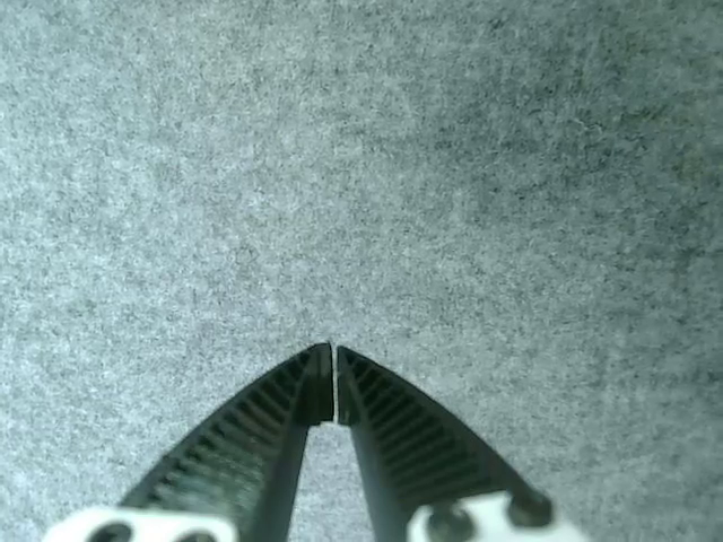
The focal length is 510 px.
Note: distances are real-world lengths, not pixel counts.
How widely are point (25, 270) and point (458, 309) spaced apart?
198 millimetres

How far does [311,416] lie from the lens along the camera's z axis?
0.395ft

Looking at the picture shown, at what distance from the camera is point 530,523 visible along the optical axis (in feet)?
0.241

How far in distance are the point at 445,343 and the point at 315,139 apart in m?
0.100

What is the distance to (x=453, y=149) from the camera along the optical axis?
198mm

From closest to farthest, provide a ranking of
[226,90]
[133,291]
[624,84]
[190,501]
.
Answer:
[190,501] → [624,84] → [226,90] → [133,291]

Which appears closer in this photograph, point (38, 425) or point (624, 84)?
point (624, 84)

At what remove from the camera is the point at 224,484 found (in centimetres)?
8.4

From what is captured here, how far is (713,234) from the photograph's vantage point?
19.0 centimetres

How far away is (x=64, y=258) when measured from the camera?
23.2 cm

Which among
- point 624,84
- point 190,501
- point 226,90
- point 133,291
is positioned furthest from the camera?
point 133,291

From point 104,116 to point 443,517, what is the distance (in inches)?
8.33

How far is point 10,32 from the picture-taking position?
8.49 inches

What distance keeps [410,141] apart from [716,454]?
17.7 centimetres

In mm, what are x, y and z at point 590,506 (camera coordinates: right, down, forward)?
(99, 100, 219)

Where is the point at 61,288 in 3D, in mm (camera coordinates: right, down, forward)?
(-137, 8, 236)

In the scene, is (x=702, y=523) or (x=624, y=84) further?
(x=702, y=523)

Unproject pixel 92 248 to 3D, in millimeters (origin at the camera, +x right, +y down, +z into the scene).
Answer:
(-120, -10, 229)

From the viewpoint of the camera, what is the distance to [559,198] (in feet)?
0.642

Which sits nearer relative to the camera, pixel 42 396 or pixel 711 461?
pixel 711 461

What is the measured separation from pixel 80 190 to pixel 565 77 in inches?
8.01

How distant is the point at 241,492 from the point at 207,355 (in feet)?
0.517

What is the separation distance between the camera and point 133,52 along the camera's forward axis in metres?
0.209
